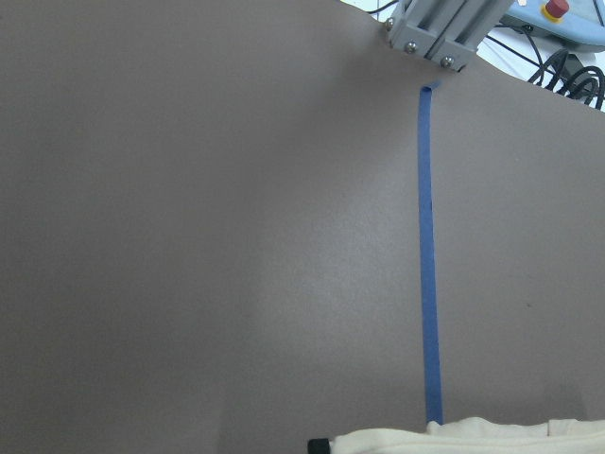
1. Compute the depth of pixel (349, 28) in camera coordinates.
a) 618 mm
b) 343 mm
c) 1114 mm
b
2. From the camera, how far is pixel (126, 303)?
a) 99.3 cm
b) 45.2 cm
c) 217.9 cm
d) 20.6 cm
d
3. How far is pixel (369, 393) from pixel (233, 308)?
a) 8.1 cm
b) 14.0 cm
a
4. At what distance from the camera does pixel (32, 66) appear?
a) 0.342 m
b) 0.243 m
b
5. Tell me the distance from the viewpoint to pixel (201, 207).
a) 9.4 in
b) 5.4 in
a
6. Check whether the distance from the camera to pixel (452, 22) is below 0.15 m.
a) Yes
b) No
b
